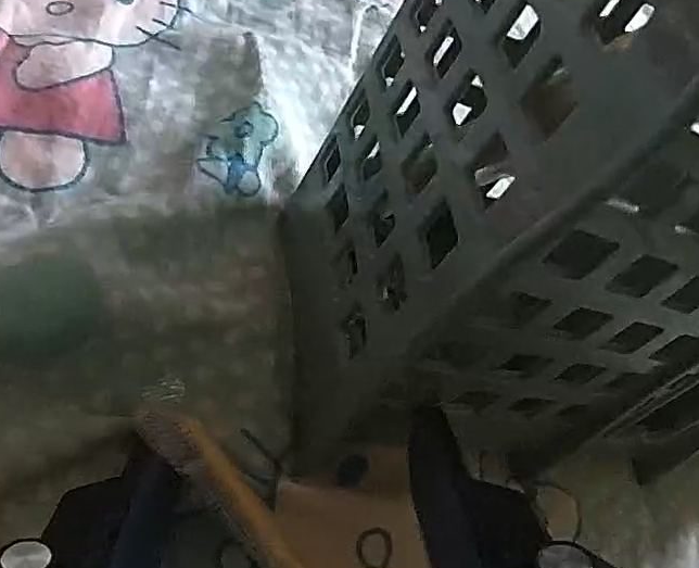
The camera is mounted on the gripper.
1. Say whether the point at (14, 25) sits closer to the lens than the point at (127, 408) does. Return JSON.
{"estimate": false}
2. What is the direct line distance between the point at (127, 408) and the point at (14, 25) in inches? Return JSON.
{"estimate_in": 4.2}
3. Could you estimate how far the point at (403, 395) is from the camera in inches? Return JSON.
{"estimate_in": 4.4}
